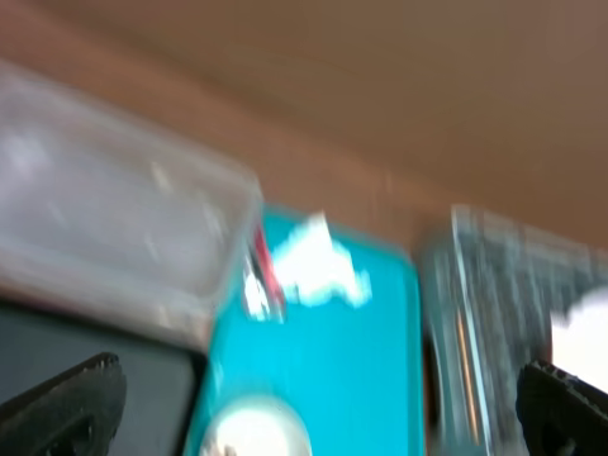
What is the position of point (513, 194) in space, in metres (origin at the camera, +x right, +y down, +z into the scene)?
(0.426, -0.068, 0.815)

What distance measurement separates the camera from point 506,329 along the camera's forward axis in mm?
688

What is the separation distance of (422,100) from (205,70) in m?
0.36

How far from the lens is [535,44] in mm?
558

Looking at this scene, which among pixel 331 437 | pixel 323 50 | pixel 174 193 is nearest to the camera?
pixel 331 437

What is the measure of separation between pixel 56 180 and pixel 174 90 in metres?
0.24

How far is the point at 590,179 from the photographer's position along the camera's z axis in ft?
2.45

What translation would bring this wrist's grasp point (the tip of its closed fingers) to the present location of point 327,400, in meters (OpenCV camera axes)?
(0.027, 0.190, 0.435)

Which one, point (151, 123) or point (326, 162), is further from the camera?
point (326, 162)

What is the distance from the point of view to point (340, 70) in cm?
64.3

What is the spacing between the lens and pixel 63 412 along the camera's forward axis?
0.247ft

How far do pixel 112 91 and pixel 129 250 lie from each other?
0.870ft

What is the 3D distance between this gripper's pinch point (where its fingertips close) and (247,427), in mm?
420

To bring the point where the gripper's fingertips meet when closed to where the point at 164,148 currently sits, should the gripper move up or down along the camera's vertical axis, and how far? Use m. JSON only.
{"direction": "up", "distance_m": 0.129}

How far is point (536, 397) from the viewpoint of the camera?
0.09 metres

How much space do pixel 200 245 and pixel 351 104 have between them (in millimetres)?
344

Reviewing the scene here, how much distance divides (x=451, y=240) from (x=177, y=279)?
0.41 m

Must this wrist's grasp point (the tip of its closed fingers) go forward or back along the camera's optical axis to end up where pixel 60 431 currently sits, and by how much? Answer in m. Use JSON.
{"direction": "back", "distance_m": 0.020}

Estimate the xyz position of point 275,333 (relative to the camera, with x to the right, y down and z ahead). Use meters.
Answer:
(-0.037, 0.140, 0.546)

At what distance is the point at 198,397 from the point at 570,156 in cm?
71.7

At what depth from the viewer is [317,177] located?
0.71m

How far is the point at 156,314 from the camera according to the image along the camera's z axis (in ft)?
1.61

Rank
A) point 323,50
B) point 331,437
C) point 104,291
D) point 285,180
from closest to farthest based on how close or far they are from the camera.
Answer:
point 104,291 → point 331,437 → point 323,50 → point 285,180

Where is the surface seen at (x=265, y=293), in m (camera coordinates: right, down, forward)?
(-0.051, 0.087, 0.555)

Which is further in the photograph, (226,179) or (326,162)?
(326,162)

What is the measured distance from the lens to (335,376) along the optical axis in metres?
0.55

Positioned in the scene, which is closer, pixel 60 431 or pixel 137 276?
pixel 60 431
